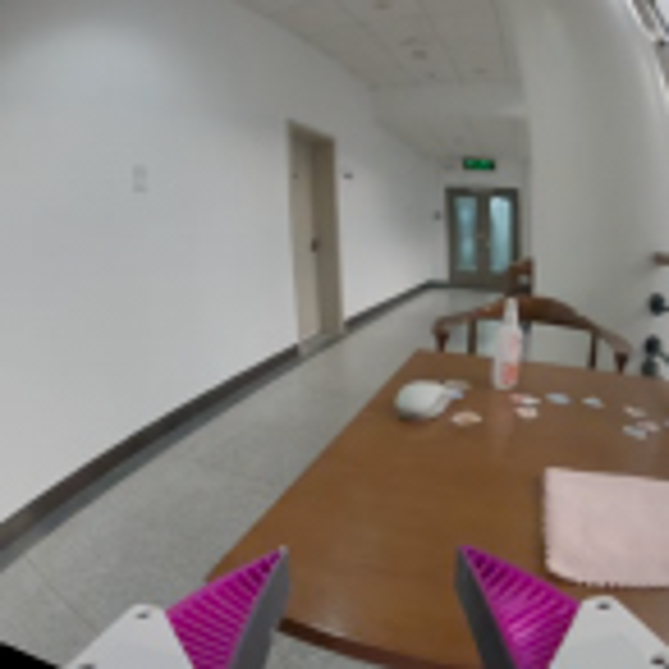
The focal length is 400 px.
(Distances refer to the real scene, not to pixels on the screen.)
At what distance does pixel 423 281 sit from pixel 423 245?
65.9 cm

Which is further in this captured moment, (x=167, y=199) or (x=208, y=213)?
(x=208, y=213)

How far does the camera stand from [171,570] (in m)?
1.092

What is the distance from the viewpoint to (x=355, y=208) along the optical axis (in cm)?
443.4

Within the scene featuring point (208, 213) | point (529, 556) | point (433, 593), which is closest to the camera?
point (433, 593)

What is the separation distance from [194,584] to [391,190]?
5.372 m

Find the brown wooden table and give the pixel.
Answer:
(423, 506)

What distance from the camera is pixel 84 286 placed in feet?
5.402

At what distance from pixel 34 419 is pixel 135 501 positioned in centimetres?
60.9

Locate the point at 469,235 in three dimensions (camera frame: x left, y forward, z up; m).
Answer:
(-2.444, 7.001, 1.892)

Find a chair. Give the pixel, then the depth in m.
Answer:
[579, 341], 1.681 m

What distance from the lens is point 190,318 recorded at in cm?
231.7

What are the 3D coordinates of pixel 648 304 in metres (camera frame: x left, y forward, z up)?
(-1.317, 1.316, 0.189)

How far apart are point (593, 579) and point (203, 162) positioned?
2.706 m

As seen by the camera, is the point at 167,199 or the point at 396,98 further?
the point at 396,98

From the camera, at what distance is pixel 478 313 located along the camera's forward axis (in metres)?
1.319

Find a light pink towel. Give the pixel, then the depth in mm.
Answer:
(657, 524), 261 mm

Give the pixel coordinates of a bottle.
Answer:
(510, 341)

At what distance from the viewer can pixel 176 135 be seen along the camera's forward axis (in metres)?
2.082

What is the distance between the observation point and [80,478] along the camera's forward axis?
1.541 m

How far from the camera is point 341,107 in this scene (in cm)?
401.5
